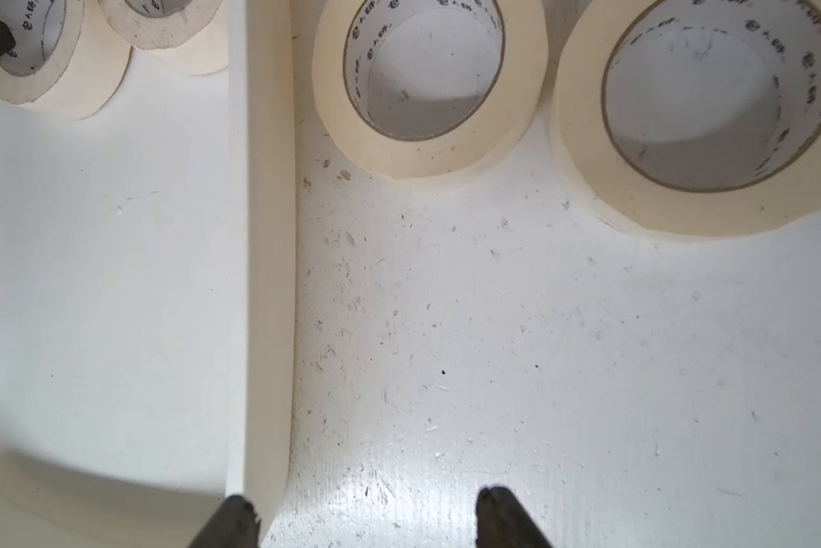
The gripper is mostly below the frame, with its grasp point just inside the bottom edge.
Tell me how far the end effector's fingertips are from the masking-tape roll at [428, 64]. (Unit: centimeters) Answer: ~22.5 centimeters.
